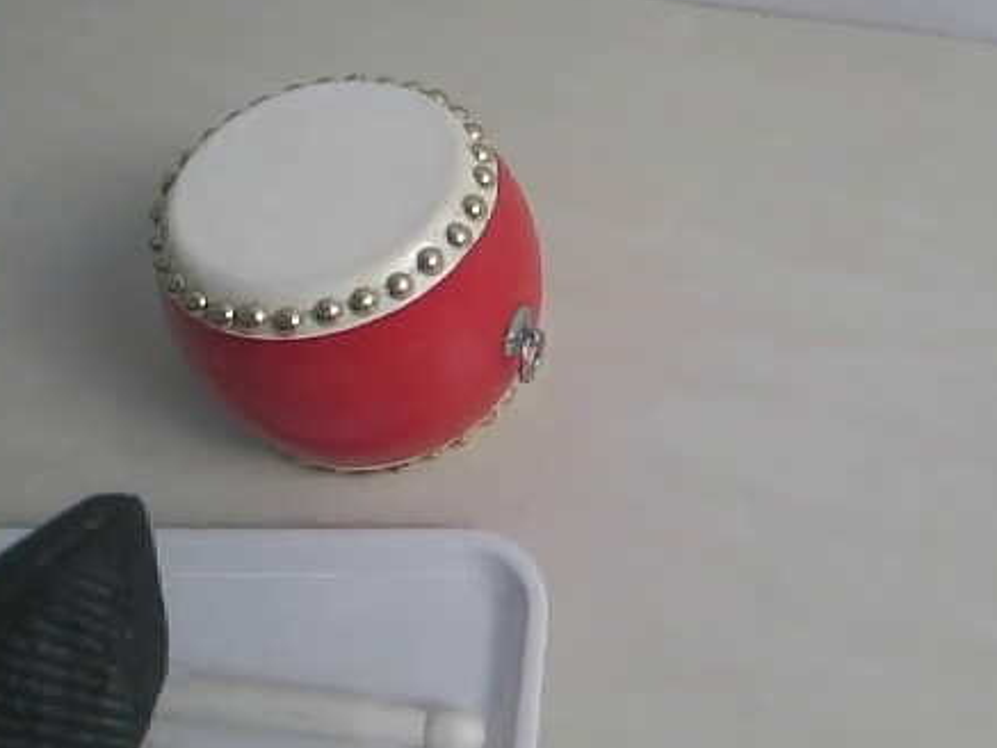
Prompt: Which way to the drum seen at <352, 279> from the tool tip, left or right?
Response: Left.

Prompt: Does the TCP fall short of the drum seen at <352, 279> after 48 centimetres along its heading?
Response: No.

Prompt: What direction, left or right, puts the gripper in line with the tray seen at <318, 598>?
Response: Left.

Prompt: How far is the drumsticks seen at <318, 714> from the end of the gripper fingers, in centimeters? Roughly is fine. Spell it out.
Response: Thirty centimetres.

